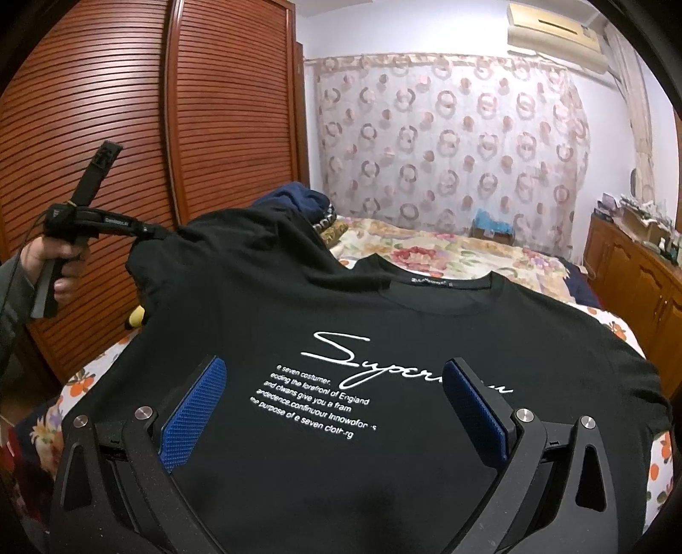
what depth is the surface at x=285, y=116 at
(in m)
~1.10 m.
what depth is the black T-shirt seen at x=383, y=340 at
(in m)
~0.26 m.
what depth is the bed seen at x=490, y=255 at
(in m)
~1.10 m.
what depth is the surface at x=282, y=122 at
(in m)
~1.10 m.
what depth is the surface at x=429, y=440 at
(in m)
~0.16 m.
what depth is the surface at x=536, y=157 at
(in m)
~1.33 m.
